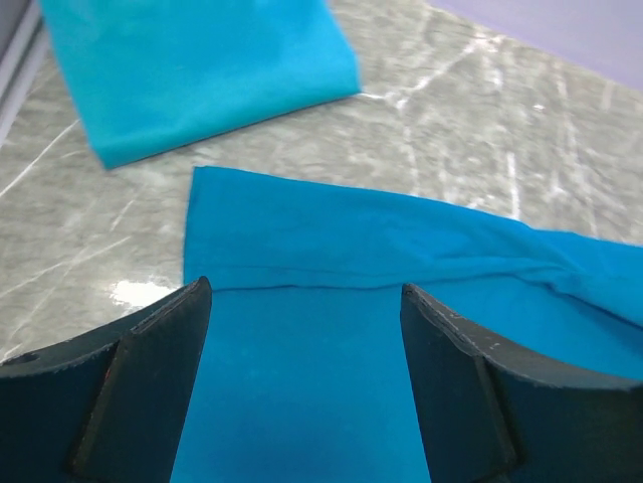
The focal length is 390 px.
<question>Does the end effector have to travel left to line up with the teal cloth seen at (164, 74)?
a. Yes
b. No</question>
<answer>a</answer>
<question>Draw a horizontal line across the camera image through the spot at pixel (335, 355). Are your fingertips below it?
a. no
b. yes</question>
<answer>a</answer>
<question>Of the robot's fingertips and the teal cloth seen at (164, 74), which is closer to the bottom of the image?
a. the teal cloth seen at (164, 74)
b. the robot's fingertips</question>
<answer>b</answer>
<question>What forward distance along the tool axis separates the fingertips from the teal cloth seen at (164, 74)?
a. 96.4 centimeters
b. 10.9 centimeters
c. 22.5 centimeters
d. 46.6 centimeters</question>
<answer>c</answer>
